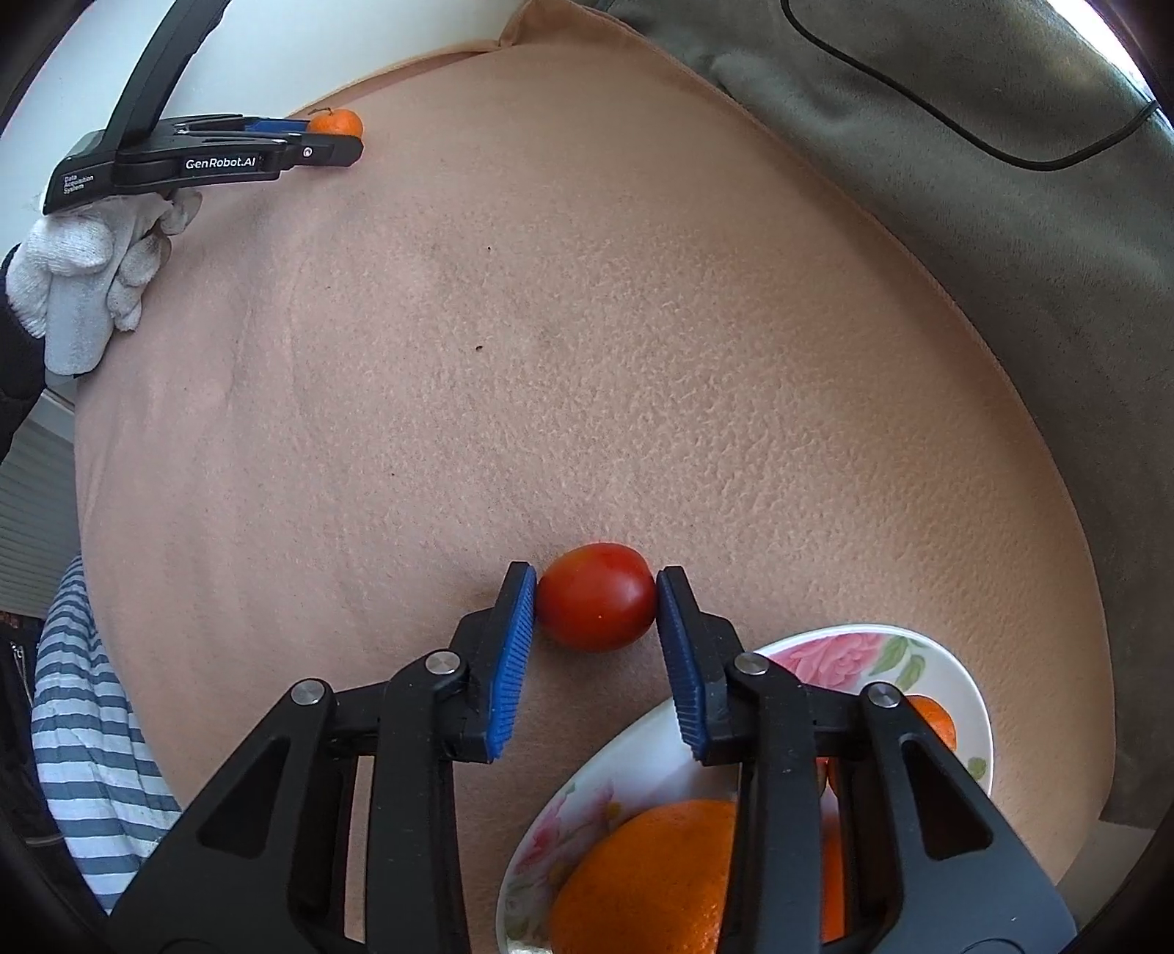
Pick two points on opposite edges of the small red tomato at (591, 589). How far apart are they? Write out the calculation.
Physical size ≈ 2.8 cm
Edge pixels: (578, 548), (611, 649)
Apparent size = √((611 − 578)² + (649 − 548)²) = 106 px
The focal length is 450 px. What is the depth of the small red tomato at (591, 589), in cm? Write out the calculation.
Depth = focal length × physical size / apparent size = 450 × 2.8 / 106 = 11.9 cm
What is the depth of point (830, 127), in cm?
16.2
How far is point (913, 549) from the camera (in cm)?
14.2
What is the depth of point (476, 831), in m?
0.10
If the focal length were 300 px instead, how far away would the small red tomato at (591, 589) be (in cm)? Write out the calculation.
Depth = focal length × physical size / apparent size = 300 × 2.8 / 106 = 7.9 cm
